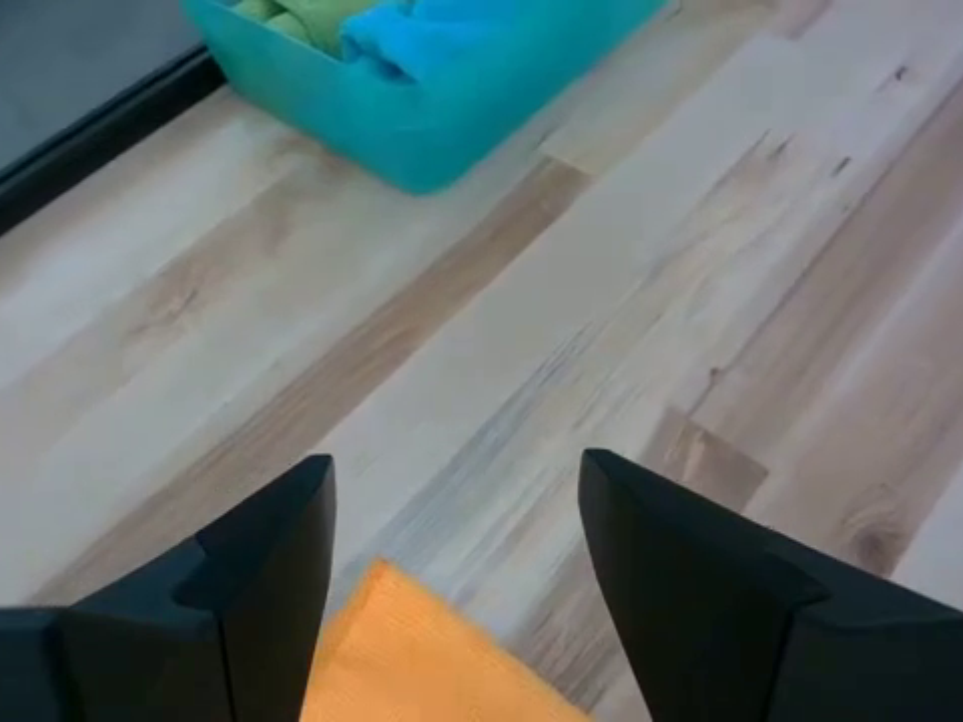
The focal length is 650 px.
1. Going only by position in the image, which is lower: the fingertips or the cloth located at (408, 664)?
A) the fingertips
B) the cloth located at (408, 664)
B)
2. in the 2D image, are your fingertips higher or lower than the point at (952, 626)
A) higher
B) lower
A)
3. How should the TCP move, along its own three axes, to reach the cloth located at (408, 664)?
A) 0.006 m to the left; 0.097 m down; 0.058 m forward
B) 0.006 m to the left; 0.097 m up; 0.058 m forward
A)
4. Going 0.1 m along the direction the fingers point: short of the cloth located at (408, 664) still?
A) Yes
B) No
B)
